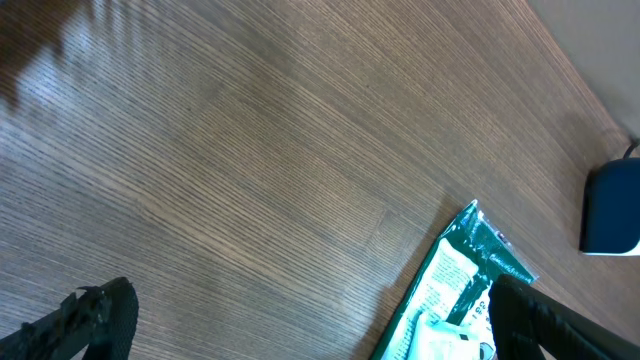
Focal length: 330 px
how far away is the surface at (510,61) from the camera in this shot Around 0.34 meters.
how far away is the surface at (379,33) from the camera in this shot Around 0.27 meters.
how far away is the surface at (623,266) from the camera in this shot Around 0.43 meters.
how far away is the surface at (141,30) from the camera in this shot Around 0.20 meters.
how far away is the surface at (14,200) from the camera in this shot Around 0.18 meters.
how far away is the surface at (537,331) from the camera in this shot Around 0.07 meters.
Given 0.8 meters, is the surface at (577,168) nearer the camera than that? Yes.
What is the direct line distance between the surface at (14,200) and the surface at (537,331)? Around 0.24 meters.
